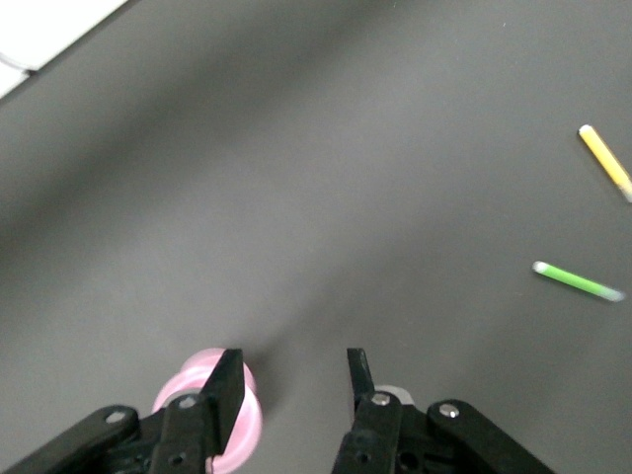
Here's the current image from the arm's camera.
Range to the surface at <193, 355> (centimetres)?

42.3cm.

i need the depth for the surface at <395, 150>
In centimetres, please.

48.8cm.

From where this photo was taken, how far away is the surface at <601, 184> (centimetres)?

54.3cm.

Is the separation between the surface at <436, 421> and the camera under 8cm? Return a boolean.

False

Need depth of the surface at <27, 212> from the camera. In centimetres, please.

40.5cm.

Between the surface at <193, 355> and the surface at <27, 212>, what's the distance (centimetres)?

23.4cm.

